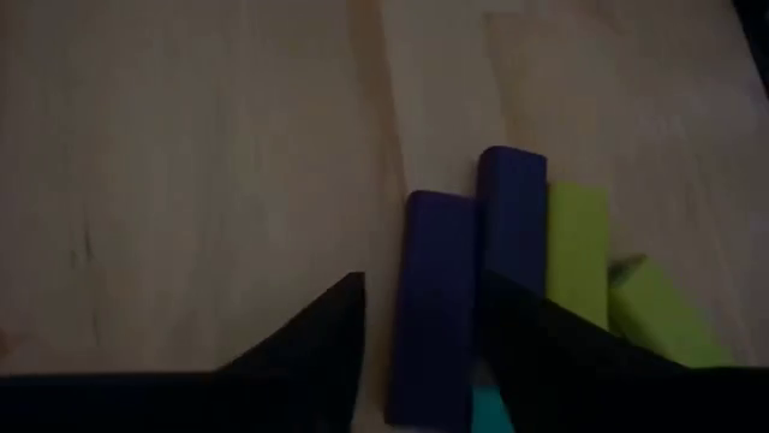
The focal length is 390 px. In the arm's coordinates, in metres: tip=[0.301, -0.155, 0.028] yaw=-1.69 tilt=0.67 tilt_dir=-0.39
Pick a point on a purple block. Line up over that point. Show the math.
Purple block: at (429, 306)
Going straight down, the gripper lands at: (405, 294)
Gap right in the image ≈ 0.008 m
Gap up in the image ≈ -0.003 m
Image right, in the arm's axes = (cos(yaw), sin(yaw)) = (cos(-1.69), sin(-1.69)) = (-0.119, -0.993)
Image up, in the arm's axes = (-sin(yaw), cos(yaw)) = (0.993, -0.119)
Move = gap right × image right + gap up × image up = 0.008 × (-0.119, -0.993) + (-0.003) × (0.993, -0.119) = (-0.004, -0.008) m
Target = tip + move = (0.301, -0.155) + (-0.004, -0.008) = (0.297, -0.163) m
Length of the move = √((-0.004)² + (-0.008)²) = 0.009 m
Lined up before moving (within 0.02 m)? 0.009 < 0.02, so yes
